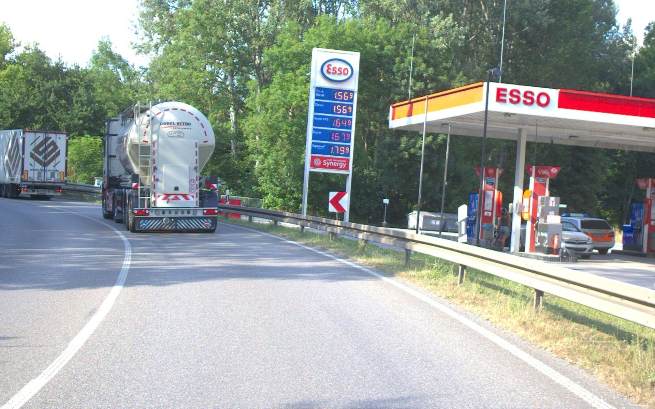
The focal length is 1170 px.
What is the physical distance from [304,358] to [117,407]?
2.57 metres

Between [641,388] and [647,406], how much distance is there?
60cm

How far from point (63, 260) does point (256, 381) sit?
1403cm

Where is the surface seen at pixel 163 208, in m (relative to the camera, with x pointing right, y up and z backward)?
(-4.55, -0.22, -32.89)

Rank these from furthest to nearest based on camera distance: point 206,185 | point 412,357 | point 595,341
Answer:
point 206,185 → point 595,341 → point 412,357

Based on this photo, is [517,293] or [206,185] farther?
[206,185]

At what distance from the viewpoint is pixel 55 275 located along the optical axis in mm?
19002

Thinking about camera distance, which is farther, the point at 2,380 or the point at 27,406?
the point at 2,380

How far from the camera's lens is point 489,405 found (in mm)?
8155

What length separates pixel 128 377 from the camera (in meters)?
9.24

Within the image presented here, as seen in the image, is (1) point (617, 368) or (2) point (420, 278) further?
(2) point (420, 278)

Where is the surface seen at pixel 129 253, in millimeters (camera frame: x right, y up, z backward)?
(-4067, -1087, -24325)

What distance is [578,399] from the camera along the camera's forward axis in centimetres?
843

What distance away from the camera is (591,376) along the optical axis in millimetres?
9345

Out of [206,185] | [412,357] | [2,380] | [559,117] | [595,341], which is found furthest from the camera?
[559,117]

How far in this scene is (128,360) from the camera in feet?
33.6

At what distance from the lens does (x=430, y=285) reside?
1733 cm

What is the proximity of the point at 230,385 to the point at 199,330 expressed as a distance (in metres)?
3.29

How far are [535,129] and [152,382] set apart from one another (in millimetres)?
35454

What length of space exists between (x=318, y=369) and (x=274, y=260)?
1336 cm

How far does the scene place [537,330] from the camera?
12.2 meters

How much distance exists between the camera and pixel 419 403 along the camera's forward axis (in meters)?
8.26

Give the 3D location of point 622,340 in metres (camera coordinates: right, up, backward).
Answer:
(3.00, -1.41, -11.83)
